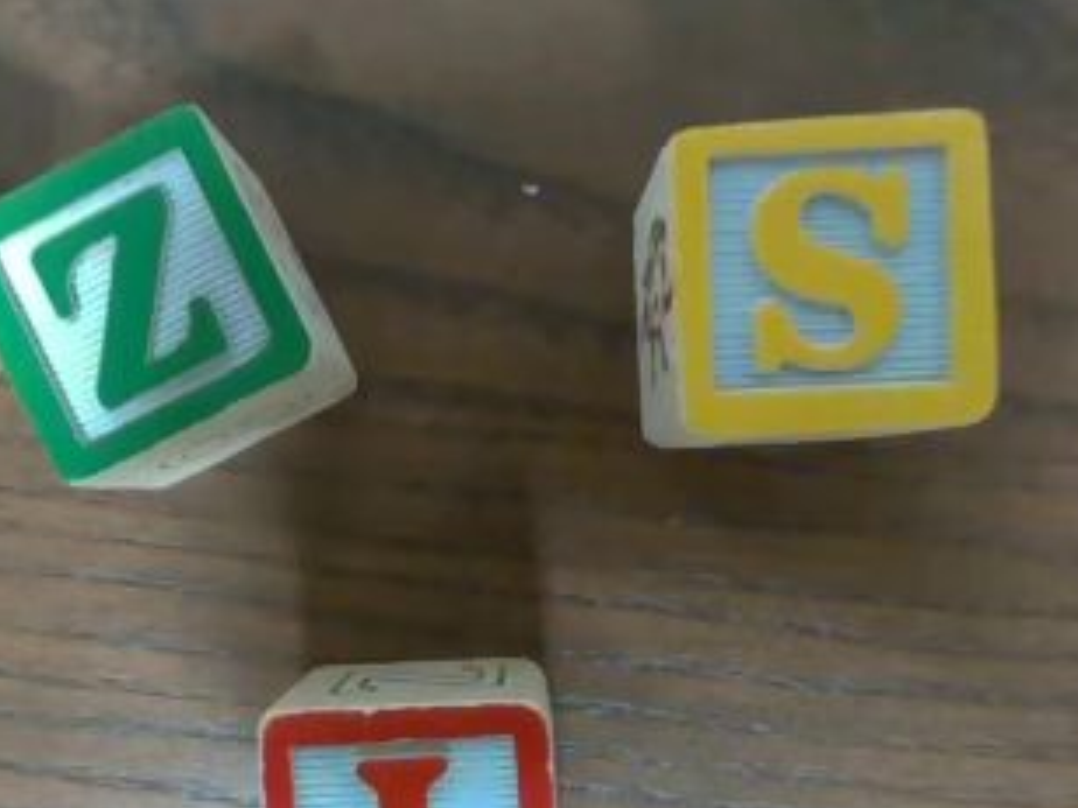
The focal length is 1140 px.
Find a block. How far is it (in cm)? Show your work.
Location: (813, 257)
Edge pixels: (806, 122), (823, 440)
Span in pixels = √((823 − 806)² + (440 − 122)²) = 318 px
Real span ≈ 3.0 cm
Depth = focal length × real span ÷ span in pixels = 1140 × 3.0 ÷ 318 = 10.8 cm
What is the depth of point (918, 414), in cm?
10.8
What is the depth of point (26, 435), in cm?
14.7
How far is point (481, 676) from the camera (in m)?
0.127
